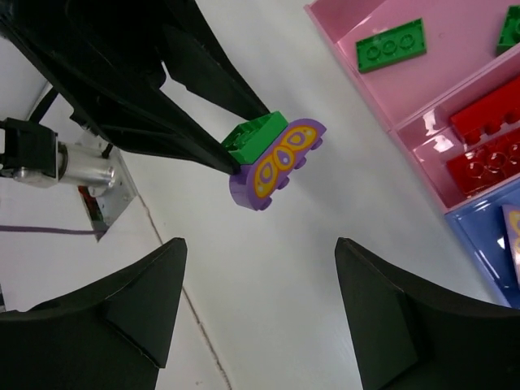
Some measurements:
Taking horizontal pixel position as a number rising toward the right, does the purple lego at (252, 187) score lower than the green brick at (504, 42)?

Yes

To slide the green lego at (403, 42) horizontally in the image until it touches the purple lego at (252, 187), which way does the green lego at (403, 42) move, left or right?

Left

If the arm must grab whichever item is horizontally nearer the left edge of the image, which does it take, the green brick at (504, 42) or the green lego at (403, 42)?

The green lego

